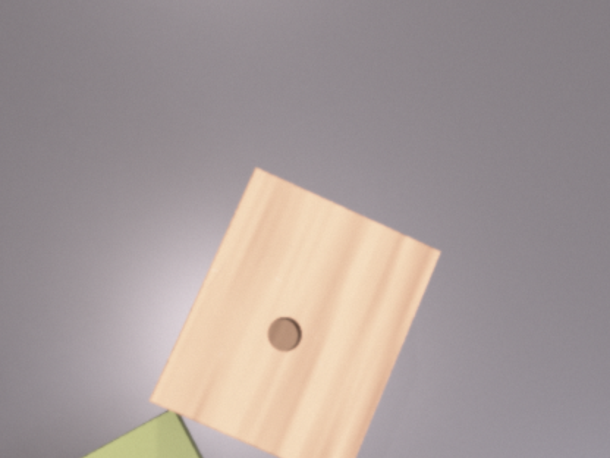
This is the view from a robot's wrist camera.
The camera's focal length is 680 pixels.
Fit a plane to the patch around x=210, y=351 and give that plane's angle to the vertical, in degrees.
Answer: 90
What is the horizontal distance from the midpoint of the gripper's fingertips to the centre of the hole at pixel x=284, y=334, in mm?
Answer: 32
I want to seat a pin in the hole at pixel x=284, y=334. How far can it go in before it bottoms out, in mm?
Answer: 13
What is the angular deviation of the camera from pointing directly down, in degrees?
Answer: 12
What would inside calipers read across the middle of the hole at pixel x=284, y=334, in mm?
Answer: 10
